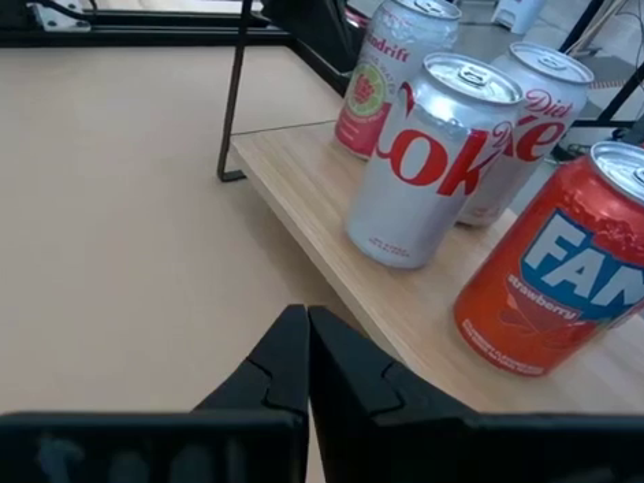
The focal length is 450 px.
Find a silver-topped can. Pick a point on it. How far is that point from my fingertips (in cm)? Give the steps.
Where the fingertips would meet: at (310, 323), depth: about 10.9 cm
Silver-topped can: at (446, 134), depth: about 22.6 cm
Forward = object depth - fingertip depth = 22.6 - 10.9 = 11.7 cm
Right of the fingertips: about 8.1 cm
Down from the fingertips: about -7.6 cm
Distance = sqrt(forward^2 + right^2 + down^2) = sqrt(11.7^2 + 8.1^2 + (-7.6)^2) = 16.1 cm
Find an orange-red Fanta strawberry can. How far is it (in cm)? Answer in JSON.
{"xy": [598, 244], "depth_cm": 18.1}
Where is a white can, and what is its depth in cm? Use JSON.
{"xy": [553, 77], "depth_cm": 26.5}
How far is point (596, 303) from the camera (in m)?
0.20
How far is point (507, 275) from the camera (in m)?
0.22
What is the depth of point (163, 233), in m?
0.35
